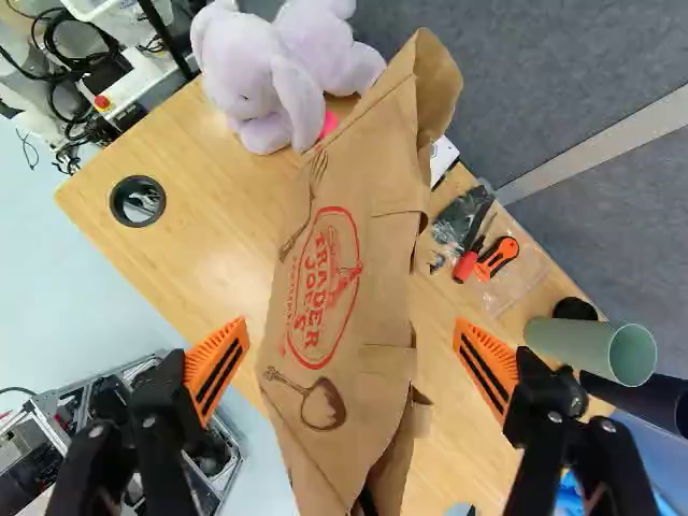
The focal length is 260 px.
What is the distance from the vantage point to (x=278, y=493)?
109.6 cm

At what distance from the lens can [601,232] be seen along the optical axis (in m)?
0.44

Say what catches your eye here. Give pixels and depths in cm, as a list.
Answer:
- bag (345,290): 24.2 cm

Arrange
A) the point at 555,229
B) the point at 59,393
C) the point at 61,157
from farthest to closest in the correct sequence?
the point at 61,157, the point at 59,393, the point at 555,229

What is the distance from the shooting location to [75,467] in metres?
0.08

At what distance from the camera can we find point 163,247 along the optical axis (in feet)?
1.46

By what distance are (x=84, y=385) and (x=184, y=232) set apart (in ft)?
1.90

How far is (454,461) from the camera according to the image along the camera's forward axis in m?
0.49

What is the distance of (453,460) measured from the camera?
1.594 feet

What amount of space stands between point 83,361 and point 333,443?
1.42 metres

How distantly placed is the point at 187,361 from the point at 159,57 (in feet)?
2.91

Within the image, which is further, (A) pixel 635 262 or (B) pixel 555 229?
(B) pixel 555 229

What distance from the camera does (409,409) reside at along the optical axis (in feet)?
0.54

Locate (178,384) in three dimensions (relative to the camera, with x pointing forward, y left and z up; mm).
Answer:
(115, 78, -52)

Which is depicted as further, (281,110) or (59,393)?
(59,393)

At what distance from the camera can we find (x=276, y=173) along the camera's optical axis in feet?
1.57

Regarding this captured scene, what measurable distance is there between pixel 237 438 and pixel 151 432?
125.9cm

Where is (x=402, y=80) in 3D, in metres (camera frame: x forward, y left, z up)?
(0.182, -0.036, 0.135)
